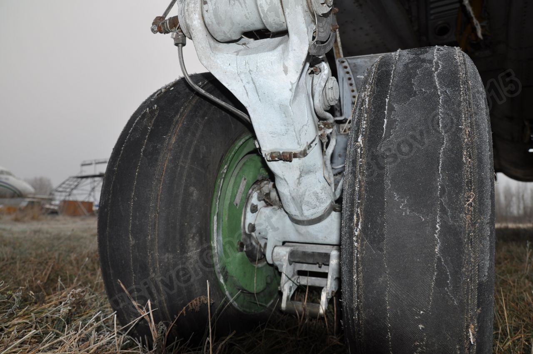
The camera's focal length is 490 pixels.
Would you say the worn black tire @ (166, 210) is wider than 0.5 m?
No.
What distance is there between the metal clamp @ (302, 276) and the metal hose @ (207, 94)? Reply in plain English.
Straight-line distance, the metal clamp @ (302, 276) to the metal hose @ (207, 94): 0.64 m.
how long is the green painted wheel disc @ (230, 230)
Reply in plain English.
The physical length of the green painted wheel disc @ (230, 230) comes to roughly 0.52 m.
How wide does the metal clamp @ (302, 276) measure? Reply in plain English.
The real-world width of the metal clamp @ (302, 276) is close to 0.18 m.
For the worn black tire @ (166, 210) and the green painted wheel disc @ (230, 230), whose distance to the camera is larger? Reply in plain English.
Checking the worn black tire @ (166, 210) against the green painted wheel disc @ (230, 230), the farther from the camera turns out to be the green painted wheel disc.
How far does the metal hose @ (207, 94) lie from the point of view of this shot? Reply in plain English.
Measured from the camera, the metal hose @ (207, 94) is 1.30 m away.
